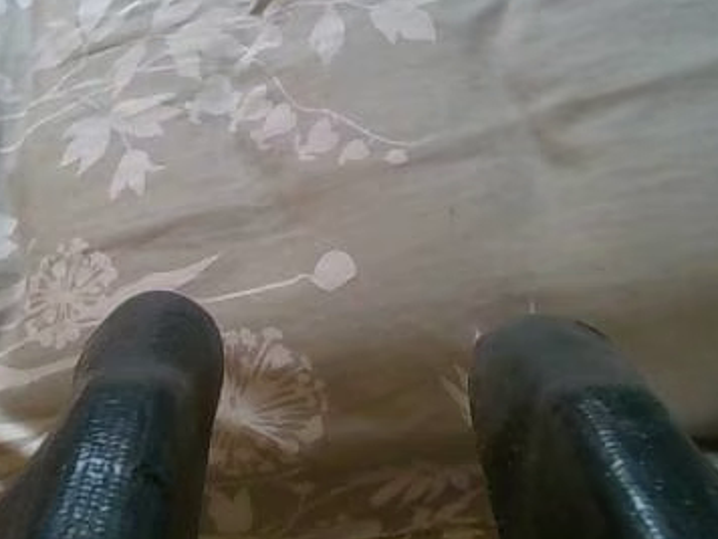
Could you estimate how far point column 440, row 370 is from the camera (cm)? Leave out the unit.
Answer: 38.6
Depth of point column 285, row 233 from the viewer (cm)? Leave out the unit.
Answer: 41.6
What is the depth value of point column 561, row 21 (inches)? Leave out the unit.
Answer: 17.1
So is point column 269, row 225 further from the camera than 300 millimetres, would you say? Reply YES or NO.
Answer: YES.
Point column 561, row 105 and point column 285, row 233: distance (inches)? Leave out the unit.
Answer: 6.0
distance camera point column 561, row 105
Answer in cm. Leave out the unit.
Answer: 41.5
